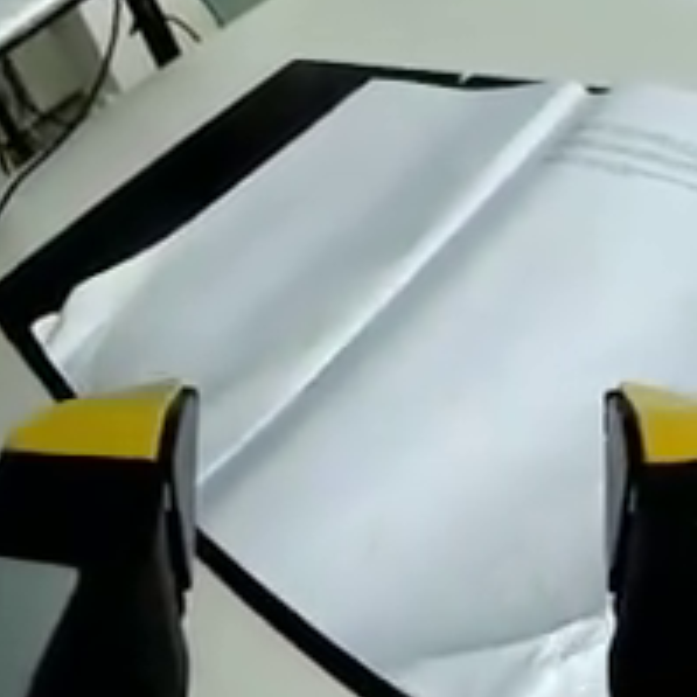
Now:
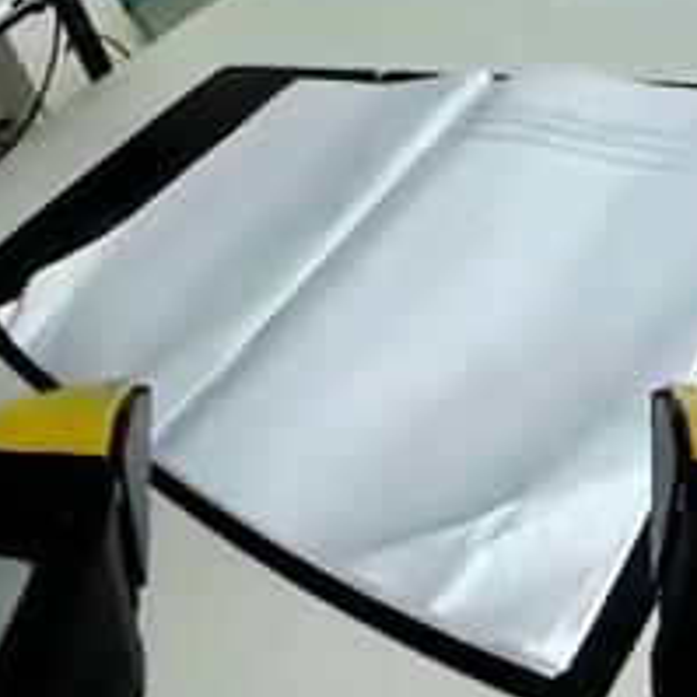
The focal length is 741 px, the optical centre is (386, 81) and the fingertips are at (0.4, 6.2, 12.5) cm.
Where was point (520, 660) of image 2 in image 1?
out of view
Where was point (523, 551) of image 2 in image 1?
[592, 674]
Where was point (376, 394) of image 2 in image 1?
[446, 465]
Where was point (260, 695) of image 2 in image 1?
out of view
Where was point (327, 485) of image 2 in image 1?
[384, 572]
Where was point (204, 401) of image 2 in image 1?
[255, 450]
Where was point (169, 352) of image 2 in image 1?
[220, 386]
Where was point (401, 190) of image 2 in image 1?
[485, 217]
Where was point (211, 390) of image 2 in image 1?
[264, 438]
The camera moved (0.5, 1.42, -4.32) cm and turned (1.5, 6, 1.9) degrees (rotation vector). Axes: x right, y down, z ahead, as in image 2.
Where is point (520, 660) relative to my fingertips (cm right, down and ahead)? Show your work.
Same point in image 1: out of view, so can't triangulate
Depth by eye ≈ 15.9 cm
Right of the camera ≈ 3.8 cm
Down from the camera ≈ 16.3 cm
Offset = (right, down, depth) − fingertips = (3.8, 16.3, 15.9) − (0.4, 6.2, 12.5) = (3.4, 10.1, 3.4) cm
Is that point where the fingertips would close? no
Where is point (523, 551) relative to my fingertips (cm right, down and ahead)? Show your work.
Same point in image 1: (592, 674)
Lens distortion: too large to triangulate
Depth by eye ≈ 18.3 cm
Right of the camera ≈ 4.0 cm
Down from the camera ≈ 13.8 cm
Offset = (right, down, depth) − fingertips = (4.0, 13.8, 18.3) − (0.4, 6.2, 12.5) = (3.6, 7.6, 5.8) cm
Is that point where the fingertips would close? no
